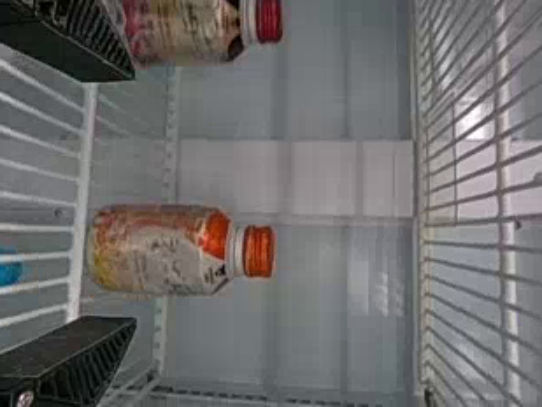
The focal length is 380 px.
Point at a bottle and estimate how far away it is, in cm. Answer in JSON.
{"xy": [165, 249], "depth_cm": 25.4}
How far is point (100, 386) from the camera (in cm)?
14.1
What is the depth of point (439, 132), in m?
0.352
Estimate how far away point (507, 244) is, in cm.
22.0
